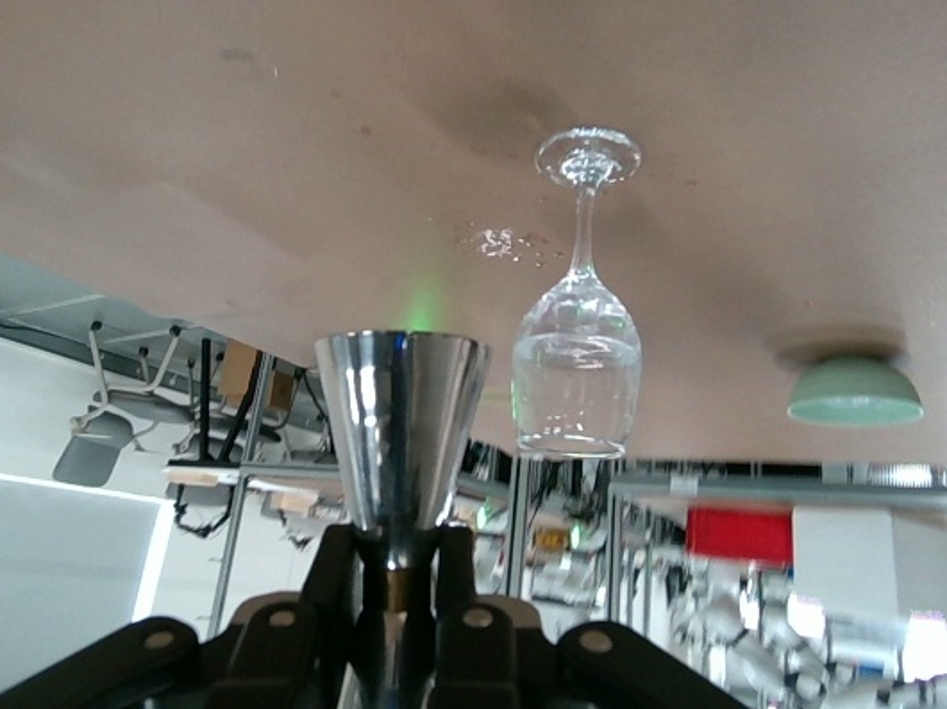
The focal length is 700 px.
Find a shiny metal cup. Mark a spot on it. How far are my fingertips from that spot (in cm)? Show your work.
Where the fingertips would meet: at (396, 592), depth ~ 16.4 cm
Shiny metal cup: at (404, 390), depth ~ 13.9 cm
Forward = object depth - fingertip depth = 13.9 - 16.4 = -2.5 cm
Right of the fingertips ~ 0.3 cm
Down from the fingertips ~ -5.0 cm
Total distance = sqrt(forward**2 + right**2 + down**2) = sqrt((-2.5)**2 + 0.3**2 + (-5.0)**2) = 5.6 cm
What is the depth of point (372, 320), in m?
0.844
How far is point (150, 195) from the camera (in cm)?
58.7
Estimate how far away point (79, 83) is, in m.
0.447
